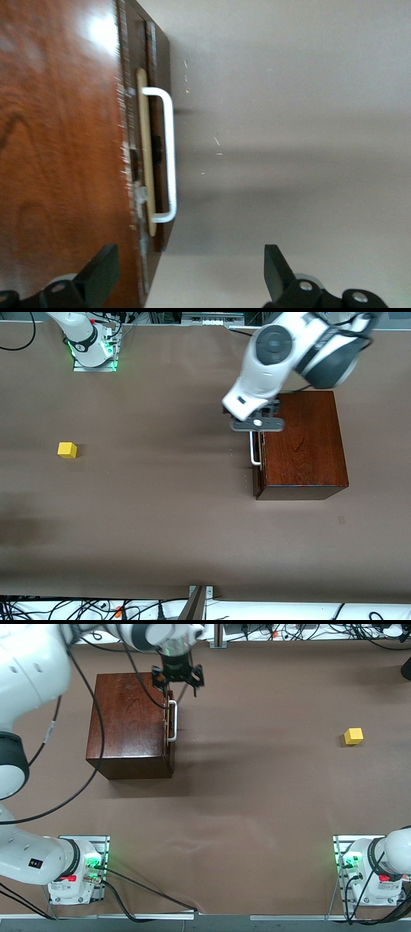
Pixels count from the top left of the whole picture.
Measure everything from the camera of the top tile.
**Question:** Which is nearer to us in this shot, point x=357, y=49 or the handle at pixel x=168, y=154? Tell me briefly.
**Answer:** The handle at pixel x=168, y=154.

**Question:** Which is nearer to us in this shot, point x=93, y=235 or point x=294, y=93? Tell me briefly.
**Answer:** Point x=93, y=235.

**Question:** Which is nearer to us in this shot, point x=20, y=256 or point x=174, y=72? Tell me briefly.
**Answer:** Point x=20, y=256.

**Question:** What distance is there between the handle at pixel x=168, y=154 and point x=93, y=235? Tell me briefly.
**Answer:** I'd say 4.7 inches.

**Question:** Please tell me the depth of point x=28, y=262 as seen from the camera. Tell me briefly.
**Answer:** It's roughly 10.8 inches from the lens.

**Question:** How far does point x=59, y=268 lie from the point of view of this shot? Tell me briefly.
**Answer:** It's 10.9 inches away.

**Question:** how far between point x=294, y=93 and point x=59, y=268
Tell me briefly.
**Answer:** Roughly 16.5 inches in a straight line.

